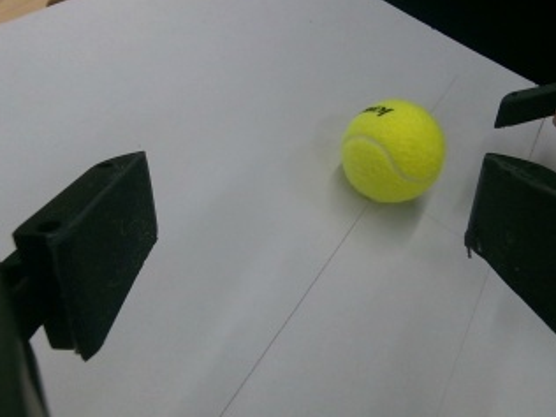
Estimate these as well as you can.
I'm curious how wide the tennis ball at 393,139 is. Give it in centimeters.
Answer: 6.2
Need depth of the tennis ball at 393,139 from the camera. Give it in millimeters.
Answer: 223
